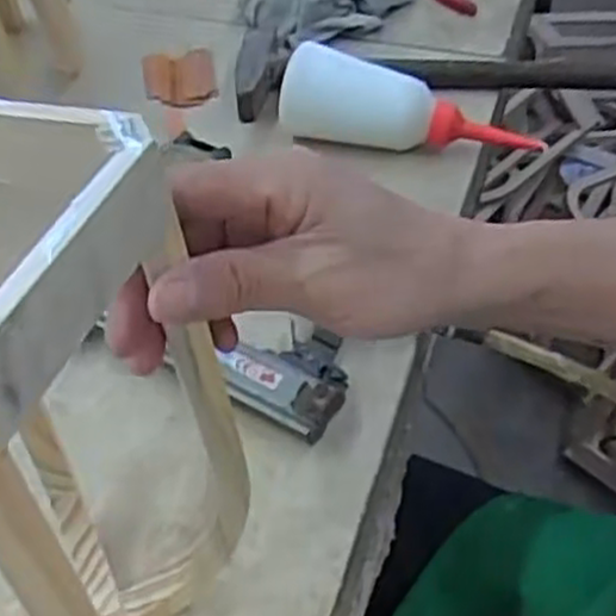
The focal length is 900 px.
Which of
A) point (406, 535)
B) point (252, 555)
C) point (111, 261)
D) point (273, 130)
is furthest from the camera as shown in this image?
point (273, 130)

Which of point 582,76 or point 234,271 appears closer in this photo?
point 234,271

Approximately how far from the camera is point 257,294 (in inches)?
11.87

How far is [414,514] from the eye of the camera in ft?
1.94

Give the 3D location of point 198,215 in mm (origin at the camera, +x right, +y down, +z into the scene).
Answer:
(-37, -32, 305)

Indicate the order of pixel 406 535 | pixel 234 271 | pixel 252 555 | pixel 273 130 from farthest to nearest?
pixel 273 130 > pixel 406 535 > pixel 252 555 > pixel 234 271

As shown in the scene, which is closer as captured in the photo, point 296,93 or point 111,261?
point 111,261

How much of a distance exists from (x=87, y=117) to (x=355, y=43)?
448 millimetres

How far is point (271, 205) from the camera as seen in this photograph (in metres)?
0.30

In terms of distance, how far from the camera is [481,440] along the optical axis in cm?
118.1

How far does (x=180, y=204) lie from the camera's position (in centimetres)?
30.2

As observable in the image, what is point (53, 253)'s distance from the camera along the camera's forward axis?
235 millimetres

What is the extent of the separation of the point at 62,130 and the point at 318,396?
0.23 meters

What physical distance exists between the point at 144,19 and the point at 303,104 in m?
0.21

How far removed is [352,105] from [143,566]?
34.7cm

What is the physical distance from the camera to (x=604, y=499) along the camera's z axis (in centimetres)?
122.9

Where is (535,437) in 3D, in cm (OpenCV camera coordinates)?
(29.8, 17.0, 119.0)

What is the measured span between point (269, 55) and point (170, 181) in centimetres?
40.5

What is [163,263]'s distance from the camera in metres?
0.30

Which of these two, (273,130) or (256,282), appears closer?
(256,282)

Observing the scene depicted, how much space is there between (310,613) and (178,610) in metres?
0.06

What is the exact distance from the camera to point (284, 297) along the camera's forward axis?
299 mm

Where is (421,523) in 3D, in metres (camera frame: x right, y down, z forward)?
(0.073, 0.139, 0.589)
